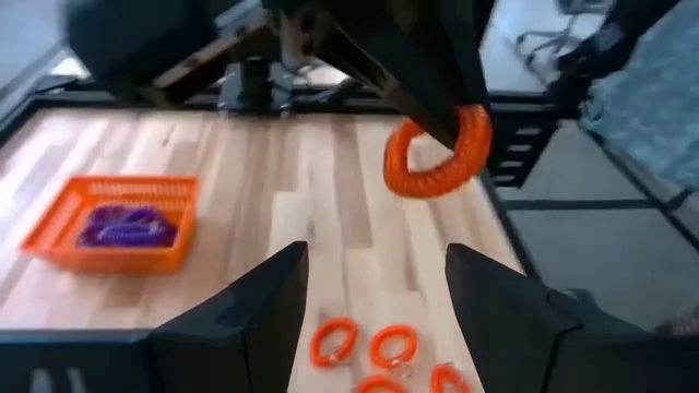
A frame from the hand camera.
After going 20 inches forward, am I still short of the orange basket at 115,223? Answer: no
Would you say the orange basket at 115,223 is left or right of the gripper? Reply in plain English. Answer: Left for the orange basket at 115,223.
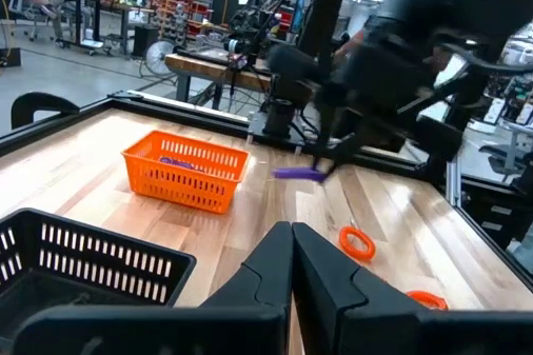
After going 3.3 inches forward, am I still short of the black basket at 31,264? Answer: yes
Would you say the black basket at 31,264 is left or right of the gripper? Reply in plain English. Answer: Left for the black basket at 31,264.
